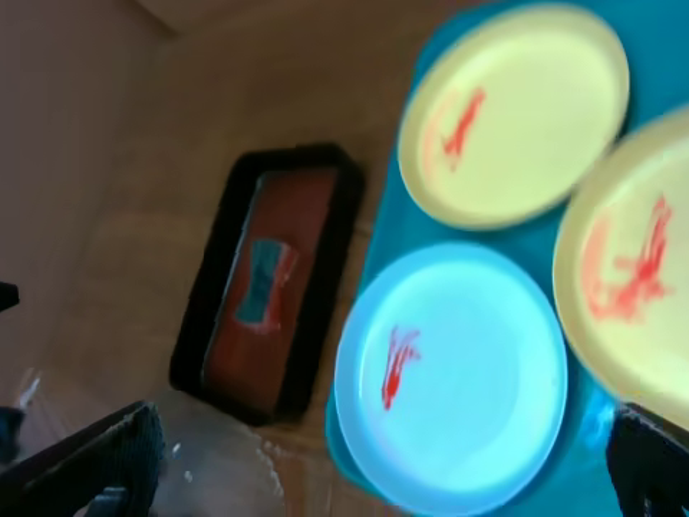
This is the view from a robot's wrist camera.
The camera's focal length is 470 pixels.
depth to the blue plate at 452,372: 0.33 m
the blue plate at 452,372 to the point at 556,292 straight line: 0.10 m
shallower of the point at 455,264 and the point at 277,384: the point at 455,264
